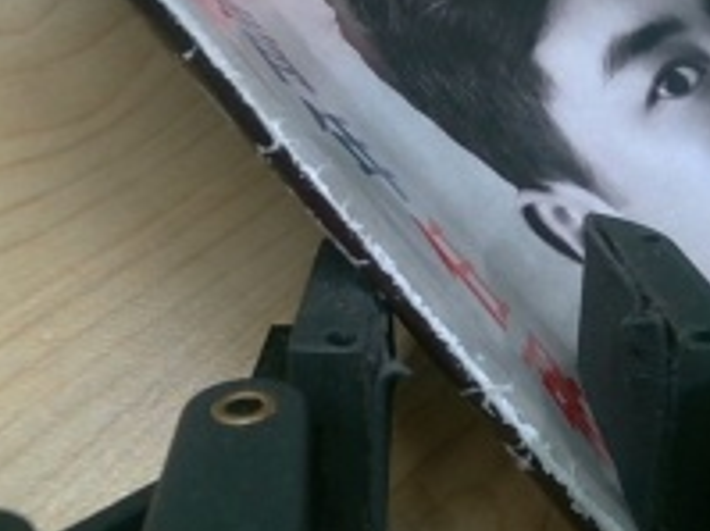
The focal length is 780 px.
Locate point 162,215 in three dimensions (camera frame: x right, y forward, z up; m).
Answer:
(-0.032, 0.132, 0.008)

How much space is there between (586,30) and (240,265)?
0.280ft

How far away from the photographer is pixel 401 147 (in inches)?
4.94

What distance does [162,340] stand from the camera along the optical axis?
121 mm

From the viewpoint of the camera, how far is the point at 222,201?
0.440ft

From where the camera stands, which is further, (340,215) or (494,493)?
(494,493)

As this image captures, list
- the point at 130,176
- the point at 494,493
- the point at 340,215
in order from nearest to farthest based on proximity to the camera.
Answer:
the point at 340,215
the point at 494,493
the point at 130,176

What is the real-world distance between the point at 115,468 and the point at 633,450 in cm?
7.1

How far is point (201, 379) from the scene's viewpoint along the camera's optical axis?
119 millimetres

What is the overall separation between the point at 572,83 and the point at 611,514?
0.088 meters

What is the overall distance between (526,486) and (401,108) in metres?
0.066

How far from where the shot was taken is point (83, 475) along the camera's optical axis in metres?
0.111

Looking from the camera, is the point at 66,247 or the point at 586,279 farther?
the point at 66,247

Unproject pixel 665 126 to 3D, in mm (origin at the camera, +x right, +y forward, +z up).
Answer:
(58, 139, 26)

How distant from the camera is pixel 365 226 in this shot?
0.285ft

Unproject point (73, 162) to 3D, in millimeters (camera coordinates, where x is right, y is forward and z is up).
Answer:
(-48, 135, 18)

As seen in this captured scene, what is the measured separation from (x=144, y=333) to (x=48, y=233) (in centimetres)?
2.4

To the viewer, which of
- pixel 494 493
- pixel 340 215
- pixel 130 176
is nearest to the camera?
pixel 340 215

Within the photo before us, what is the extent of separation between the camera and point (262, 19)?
0.423 ft

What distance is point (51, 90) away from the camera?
0.142 m

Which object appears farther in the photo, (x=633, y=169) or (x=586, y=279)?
(x=633, y=169)

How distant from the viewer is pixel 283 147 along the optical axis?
3.32 inches

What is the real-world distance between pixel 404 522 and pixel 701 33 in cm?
11.5
